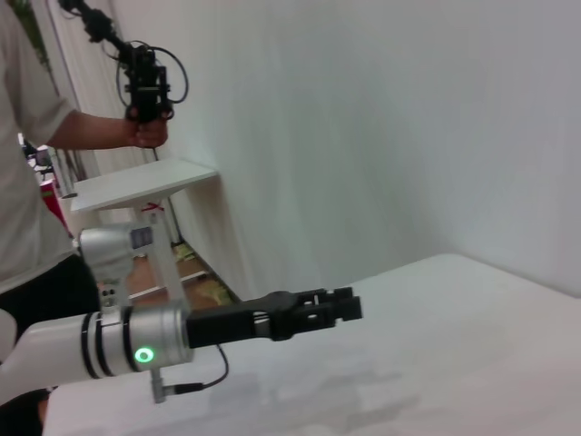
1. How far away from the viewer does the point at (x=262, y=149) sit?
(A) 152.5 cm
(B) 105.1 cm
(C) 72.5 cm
A
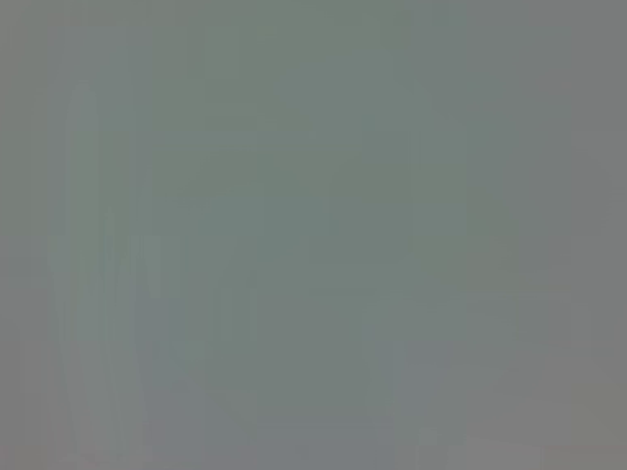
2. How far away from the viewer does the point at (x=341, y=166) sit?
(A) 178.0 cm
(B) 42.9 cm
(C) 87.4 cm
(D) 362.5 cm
B
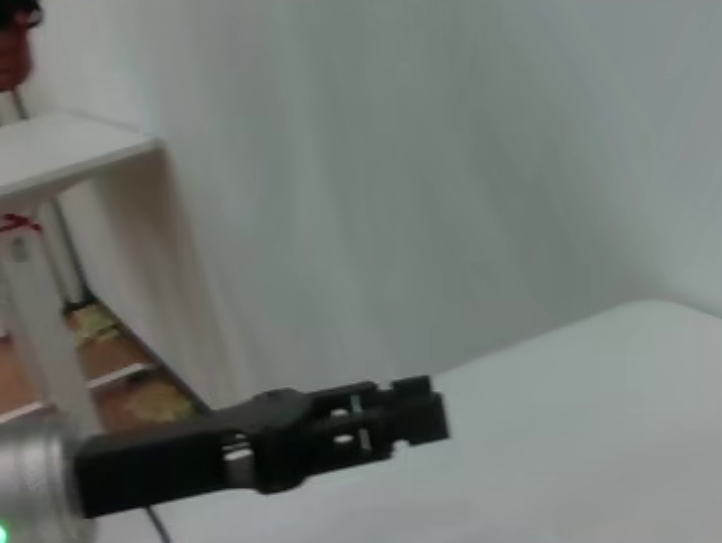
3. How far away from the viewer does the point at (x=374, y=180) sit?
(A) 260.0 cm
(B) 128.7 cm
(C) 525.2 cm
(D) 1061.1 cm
B
